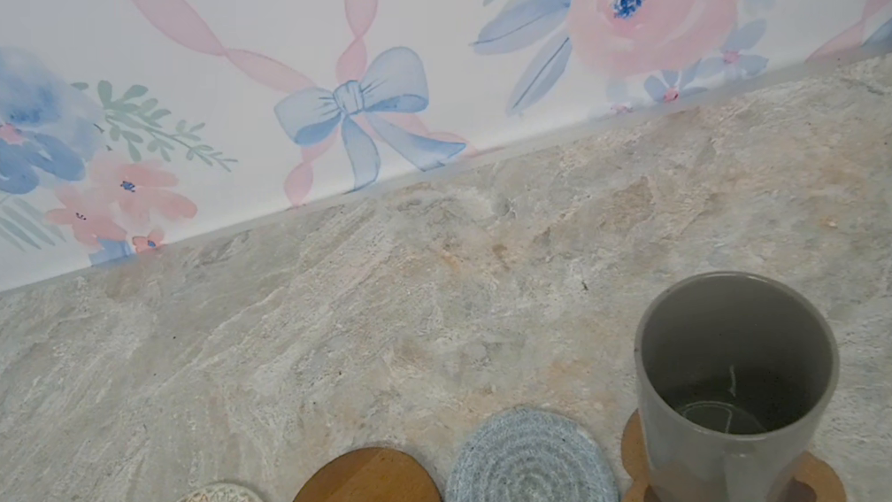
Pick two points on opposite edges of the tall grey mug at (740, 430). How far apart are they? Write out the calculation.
Physical span ~ 6.8 cm
Edges: (639, 394), (802, 452)
Span in the image = sqrt((802 - 639)**2 + (452 - 394)**2) = 173 px
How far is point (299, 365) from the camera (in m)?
0.47
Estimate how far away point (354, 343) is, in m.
0.47
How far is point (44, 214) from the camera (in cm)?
60.0
